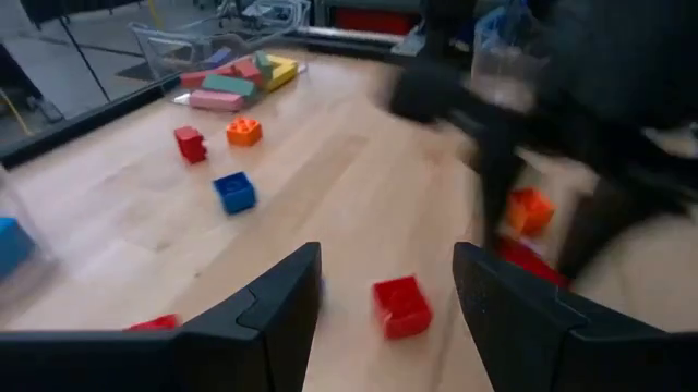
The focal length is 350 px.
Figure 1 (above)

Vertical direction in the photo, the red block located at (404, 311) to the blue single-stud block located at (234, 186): up.
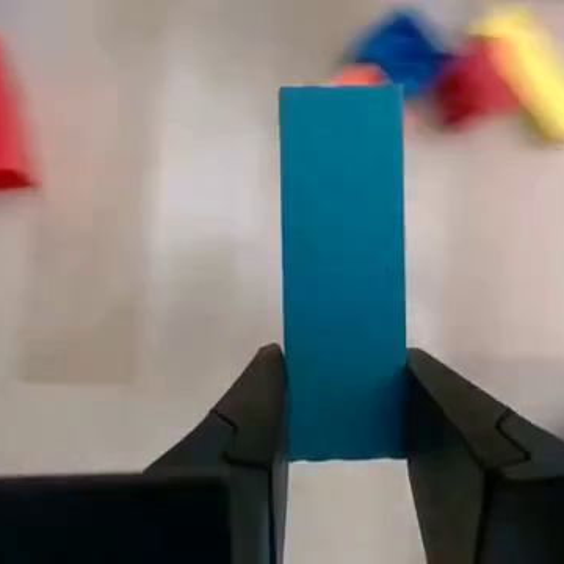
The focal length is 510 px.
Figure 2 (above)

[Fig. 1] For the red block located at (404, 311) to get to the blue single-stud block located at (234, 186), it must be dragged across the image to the left.
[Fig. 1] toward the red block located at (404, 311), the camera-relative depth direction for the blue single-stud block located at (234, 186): closer
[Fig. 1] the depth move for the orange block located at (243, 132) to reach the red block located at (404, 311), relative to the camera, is closer
